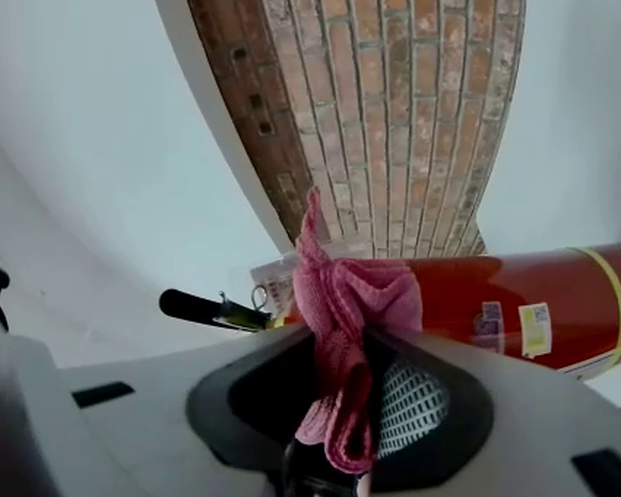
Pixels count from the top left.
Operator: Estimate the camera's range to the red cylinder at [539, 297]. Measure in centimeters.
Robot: roughly 9.8 centimeters
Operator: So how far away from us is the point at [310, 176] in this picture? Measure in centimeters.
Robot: roughly 65.5 centimeters
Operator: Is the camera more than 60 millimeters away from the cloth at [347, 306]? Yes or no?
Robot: yes
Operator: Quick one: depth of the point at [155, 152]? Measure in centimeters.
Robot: roughly 50.4 centimeters
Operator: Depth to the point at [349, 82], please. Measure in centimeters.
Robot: roughly 40.1 centimeters
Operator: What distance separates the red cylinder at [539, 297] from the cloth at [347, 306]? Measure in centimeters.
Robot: roughly 13.0 centimeters
